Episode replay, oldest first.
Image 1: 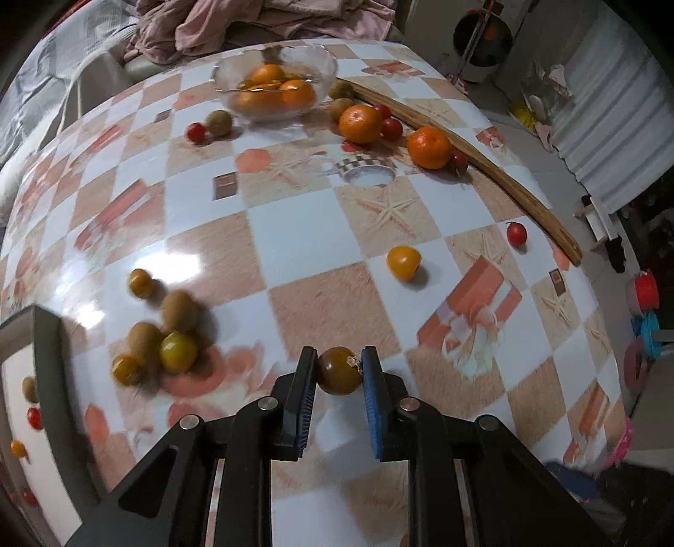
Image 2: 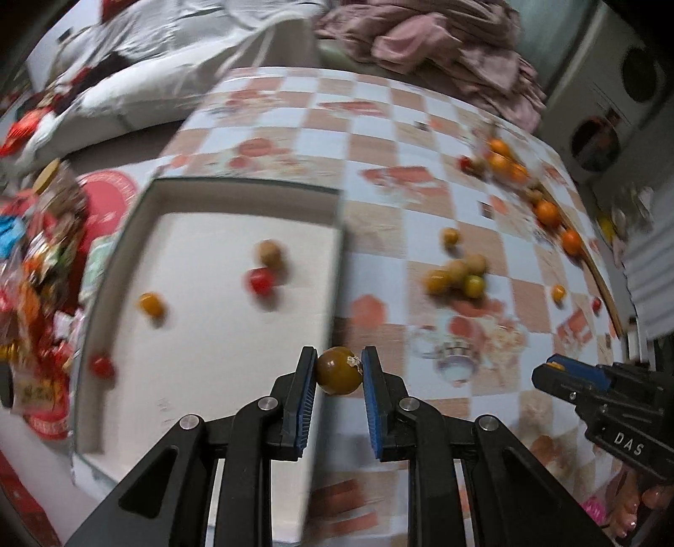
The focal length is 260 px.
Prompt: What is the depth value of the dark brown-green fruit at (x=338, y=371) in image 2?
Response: ~10.9 centimetres

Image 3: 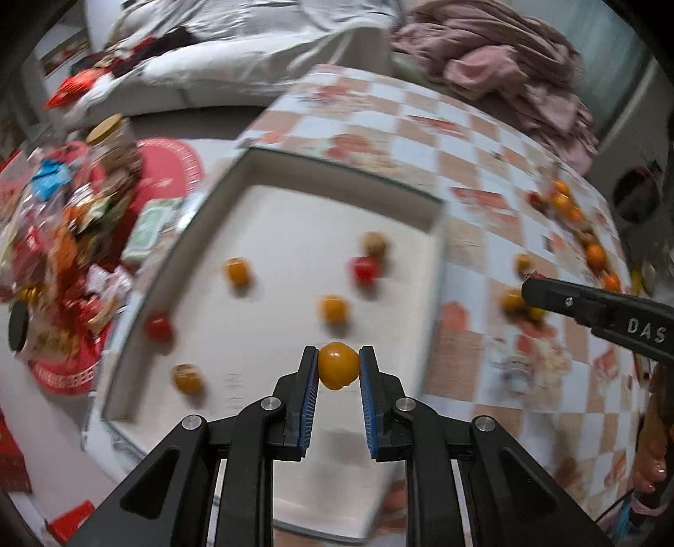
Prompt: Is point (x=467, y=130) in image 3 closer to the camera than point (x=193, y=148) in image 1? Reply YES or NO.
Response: NO

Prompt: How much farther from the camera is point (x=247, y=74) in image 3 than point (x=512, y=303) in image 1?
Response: 59.4 centimetres

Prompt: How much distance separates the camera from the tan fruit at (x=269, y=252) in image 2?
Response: ~20.0 centimetres

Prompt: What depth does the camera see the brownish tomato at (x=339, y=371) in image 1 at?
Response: ~11.0 centimetres

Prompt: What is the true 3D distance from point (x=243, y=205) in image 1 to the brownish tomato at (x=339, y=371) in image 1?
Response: ~13.5 centimetres

